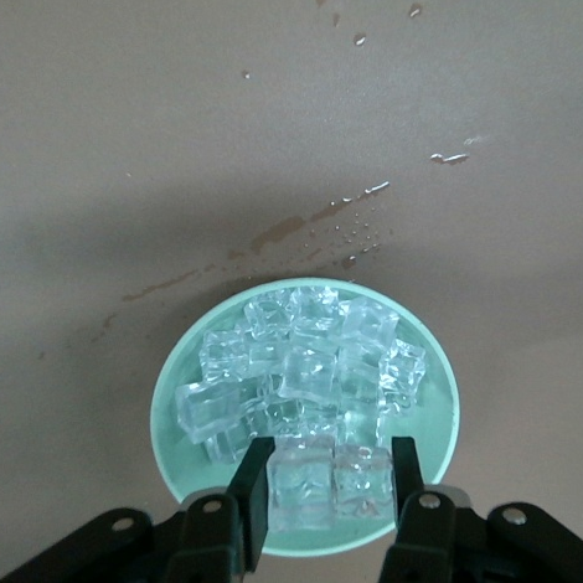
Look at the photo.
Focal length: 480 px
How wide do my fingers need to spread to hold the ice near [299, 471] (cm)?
roughly 1.9 centimetres

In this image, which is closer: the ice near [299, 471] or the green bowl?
the ice

